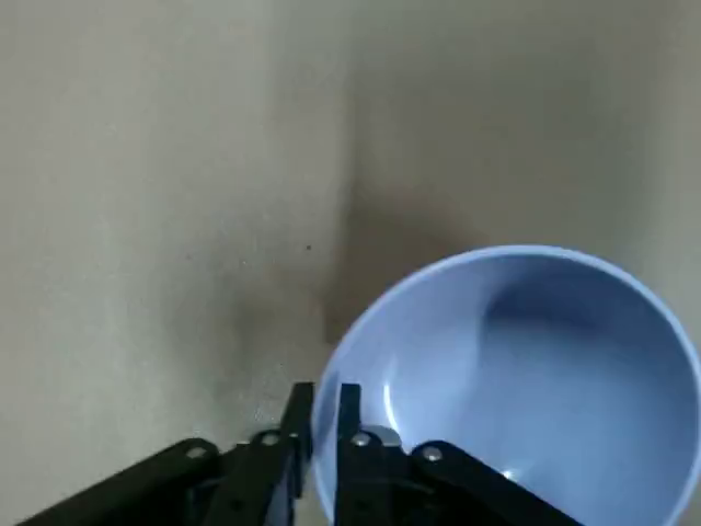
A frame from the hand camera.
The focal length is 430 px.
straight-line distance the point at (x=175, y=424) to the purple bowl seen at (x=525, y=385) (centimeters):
15.8
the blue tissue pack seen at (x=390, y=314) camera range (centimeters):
can't see any blue tissue pack
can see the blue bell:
no
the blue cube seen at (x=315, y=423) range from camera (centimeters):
not in frame
